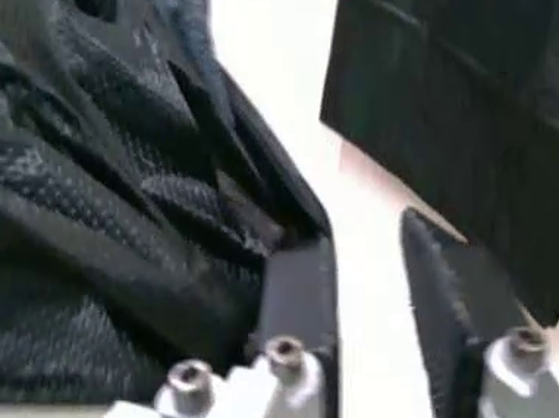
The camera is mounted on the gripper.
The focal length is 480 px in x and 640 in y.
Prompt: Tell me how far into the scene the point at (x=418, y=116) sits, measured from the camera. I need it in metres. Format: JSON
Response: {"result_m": 0.463}

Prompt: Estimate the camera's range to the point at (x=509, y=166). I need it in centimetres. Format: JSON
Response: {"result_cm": 39.4}

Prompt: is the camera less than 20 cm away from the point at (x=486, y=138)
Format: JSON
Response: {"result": false}

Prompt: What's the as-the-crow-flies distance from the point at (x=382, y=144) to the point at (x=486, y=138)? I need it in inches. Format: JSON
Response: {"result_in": 4.8}

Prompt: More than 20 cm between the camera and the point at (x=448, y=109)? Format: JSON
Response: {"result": true}

